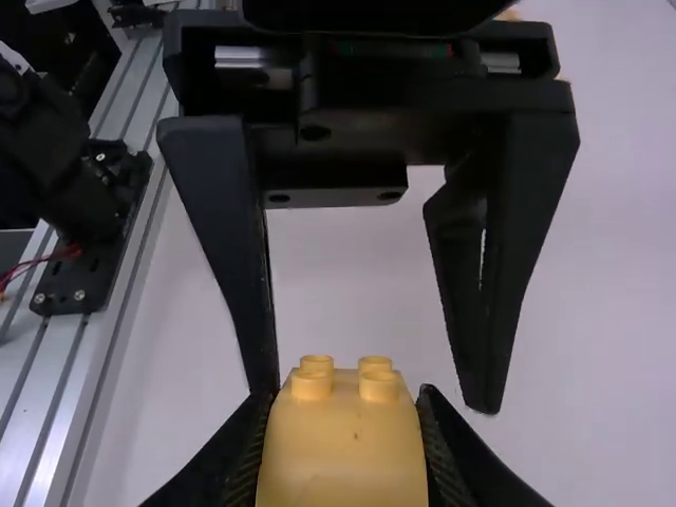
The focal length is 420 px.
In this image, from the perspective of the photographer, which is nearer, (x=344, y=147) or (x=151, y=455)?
(x=344, y=147)

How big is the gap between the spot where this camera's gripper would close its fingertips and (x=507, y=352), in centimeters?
4.7

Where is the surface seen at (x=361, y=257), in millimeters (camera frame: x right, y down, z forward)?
(22, -1, 408)

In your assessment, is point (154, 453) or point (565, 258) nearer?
point (154, 453)

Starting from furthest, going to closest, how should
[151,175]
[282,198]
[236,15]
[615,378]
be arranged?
[151,175] → [615,378] → [282,198] → [236,15]

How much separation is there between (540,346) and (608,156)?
233 mm

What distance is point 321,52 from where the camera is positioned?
0.306 feet

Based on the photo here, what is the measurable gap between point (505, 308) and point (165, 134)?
9.0 centimetres

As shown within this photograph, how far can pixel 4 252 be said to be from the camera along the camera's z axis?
473 mm

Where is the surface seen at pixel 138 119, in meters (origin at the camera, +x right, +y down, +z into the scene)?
(-0.258, -0.179, 0.530)

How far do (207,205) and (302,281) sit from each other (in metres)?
0.32

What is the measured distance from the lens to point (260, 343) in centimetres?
9.8

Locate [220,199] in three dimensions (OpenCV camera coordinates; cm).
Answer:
(-2.6, -1.3, 9.0)

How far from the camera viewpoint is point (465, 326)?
12.9 cm

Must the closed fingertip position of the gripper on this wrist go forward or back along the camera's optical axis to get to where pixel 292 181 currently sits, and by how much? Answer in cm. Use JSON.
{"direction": "forward", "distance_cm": 4.0}

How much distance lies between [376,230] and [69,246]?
0.985 ft

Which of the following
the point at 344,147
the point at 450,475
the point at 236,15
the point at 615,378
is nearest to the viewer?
the point at 450,475

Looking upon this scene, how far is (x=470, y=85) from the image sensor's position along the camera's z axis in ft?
0.32

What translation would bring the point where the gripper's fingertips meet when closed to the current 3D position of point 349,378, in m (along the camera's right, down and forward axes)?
(0.002, -0.005, 0.007)

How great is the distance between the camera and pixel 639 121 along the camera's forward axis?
1.468ft

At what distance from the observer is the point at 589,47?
1.731ft

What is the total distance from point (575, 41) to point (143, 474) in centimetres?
68.7

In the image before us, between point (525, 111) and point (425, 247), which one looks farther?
point (425, 247)

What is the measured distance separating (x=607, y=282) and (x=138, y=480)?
42.2cm

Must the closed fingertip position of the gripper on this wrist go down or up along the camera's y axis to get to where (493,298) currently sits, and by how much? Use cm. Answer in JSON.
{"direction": "up", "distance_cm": 2.5}

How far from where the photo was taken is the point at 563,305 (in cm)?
35.1

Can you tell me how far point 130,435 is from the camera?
345mm
